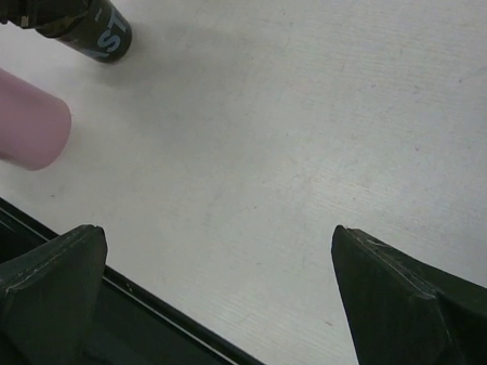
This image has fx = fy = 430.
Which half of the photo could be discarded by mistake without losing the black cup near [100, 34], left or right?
Right.

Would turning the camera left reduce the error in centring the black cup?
Yes.

